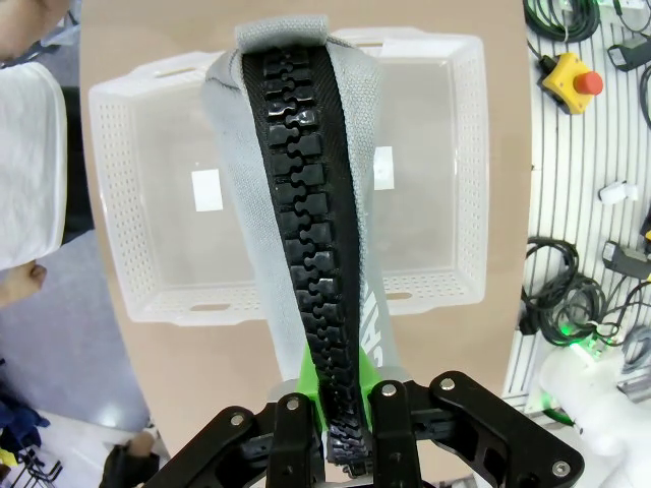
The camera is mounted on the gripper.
distance camera the pouch at (x=305, y=202)
A: 1.3 cm B: 5.1 cm C: 2.6 cm D: 10.0 cm
D: 10.0 cm
Let me check the distance from the pouch at (x=305, y=202) to the surface at (x=473, y=210).
A: 50.9 cm B: 32.8 cm
B: 32.8 cm
Depth of the surface at (x=590, y=454) from the viewer?
A: 10.5 cm B: 5.1 cm C: 43.6 cm D: 21.4 cm
C: 43.6 cm
In this picture, how far from the camera is the surface at (x=473, y=210)?
A: 17.4 cm B: 37.8 cm C: 81.9 cm
B: 37.8 cm
Give the 3D distance separating the surface at (x=439, y=175) and the surface at (x=580, y=36).
A: 20.9 cm B: 40.2 cm
B: 40.2 cm
How far does the surface at (x=591, y=146) sit from the surface at (x=590, y=454)?
A: 18.8 cm B: 26.7 cm C: 38.1 cm D: 54.2 cm
D: 54.2 cm
Estimate how far from the lens the surface at (x=70, y=466) is.
A: 685.9 cm B: 343.3 cm C: 171.8 cm D: 1370.4 cm
C: 171.8 cm
So how far is the surface at (x=74, y=290) from the surface at (x=70, y=466)?
A: 139.6 cm B: 79.8 cm
A: 139.6 cm
